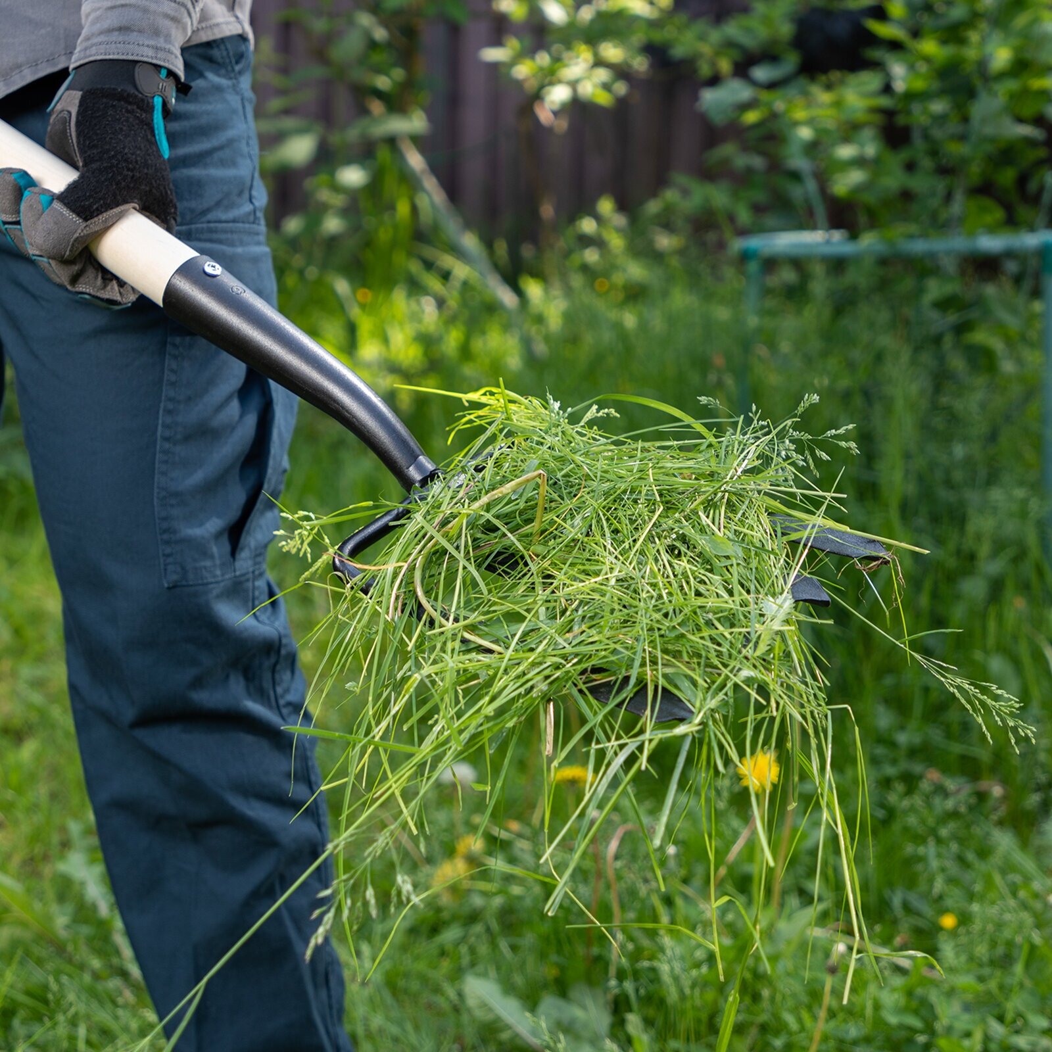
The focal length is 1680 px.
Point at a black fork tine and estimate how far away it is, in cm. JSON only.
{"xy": [831, 540], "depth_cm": 99.2}
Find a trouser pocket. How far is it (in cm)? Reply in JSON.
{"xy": [218, 439], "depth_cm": 122.3}
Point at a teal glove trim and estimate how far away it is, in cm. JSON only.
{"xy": [160, 120], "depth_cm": 115.0}
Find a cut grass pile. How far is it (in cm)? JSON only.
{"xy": [584, 625], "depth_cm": 94.3}
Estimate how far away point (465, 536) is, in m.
0.990
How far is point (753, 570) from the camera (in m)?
0.967
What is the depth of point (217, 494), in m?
1.224
